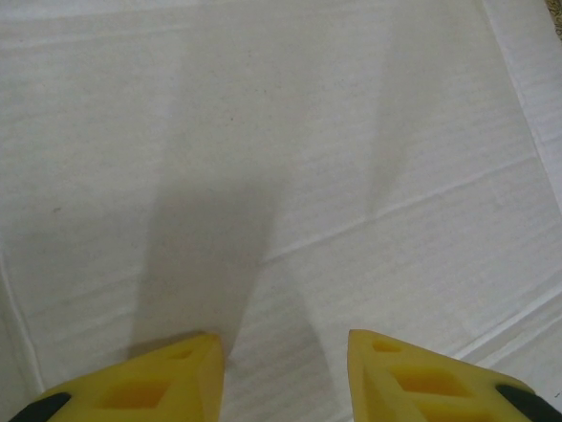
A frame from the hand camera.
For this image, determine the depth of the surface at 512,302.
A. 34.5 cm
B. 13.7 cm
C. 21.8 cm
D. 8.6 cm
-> B.
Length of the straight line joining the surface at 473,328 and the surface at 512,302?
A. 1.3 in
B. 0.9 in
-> B.
